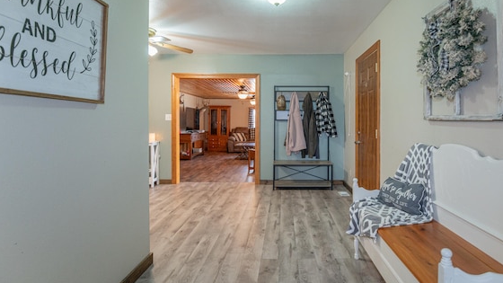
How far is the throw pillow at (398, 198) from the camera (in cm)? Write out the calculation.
Edges: (378, 191), (422, 201)
True size ~ 33.1 cm
Size in pixels = sqrt((422 - 378)**2 + (201 - 191)**2) = 45 px
Focal length ~ 270 px
Depth = focal length * true size / size in pixels = 270 * 33.1 / 45 = 198.6 cm
